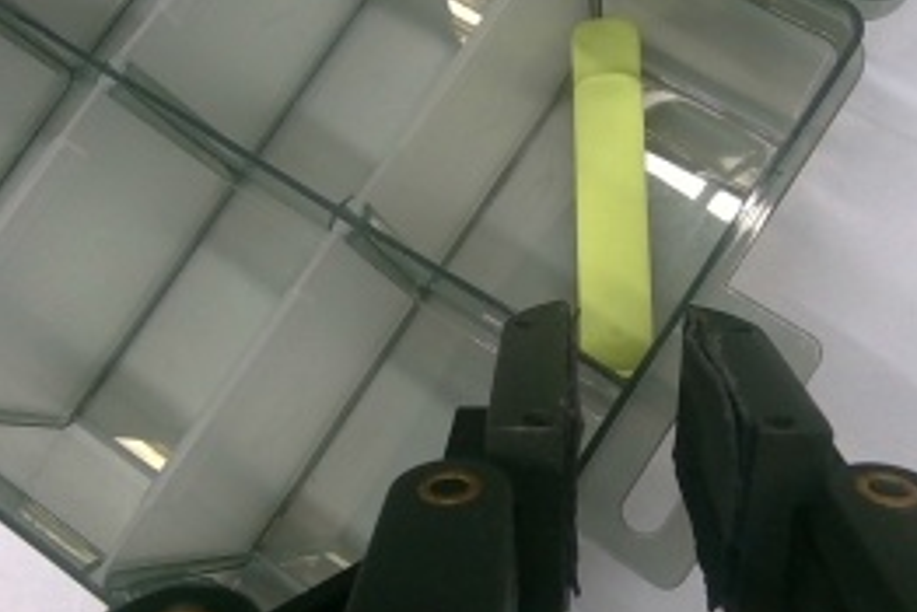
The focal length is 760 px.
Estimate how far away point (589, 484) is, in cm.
10.4
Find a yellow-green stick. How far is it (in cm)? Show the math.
Pixel: (614, 306)
Edge pixels: (578, 197), (644, 194)
Size in pixels = sqrt((644 - 578)^2 + (197 - 194)^2) = 66 px
True size ≈ 1.2 cm
Depth = focal length * true size / size in pixels = 760 * 1.2 / 66 = 13.8 cm
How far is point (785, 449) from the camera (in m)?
0.07
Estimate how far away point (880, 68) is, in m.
0.15
